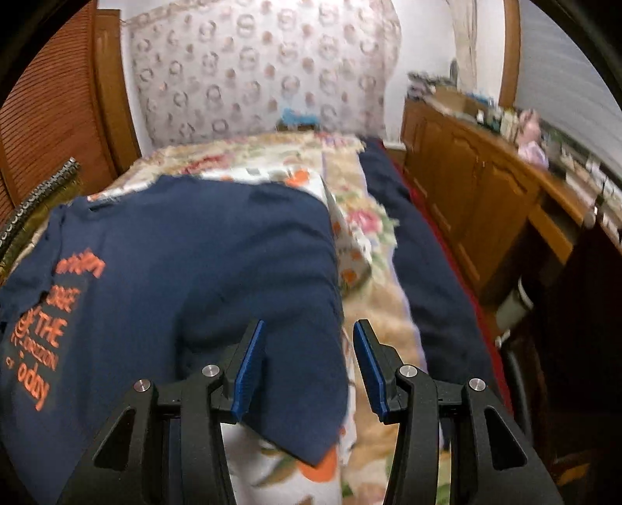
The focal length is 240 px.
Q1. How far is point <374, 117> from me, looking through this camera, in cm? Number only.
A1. 161.5

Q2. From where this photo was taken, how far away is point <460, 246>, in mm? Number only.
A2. 1127

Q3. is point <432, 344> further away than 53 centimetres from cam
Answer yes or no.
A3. no

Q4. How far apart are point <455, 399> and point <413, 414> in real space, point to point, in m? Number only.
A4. 0.021

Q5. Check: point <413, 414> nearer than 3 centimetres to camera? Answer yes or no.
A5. no

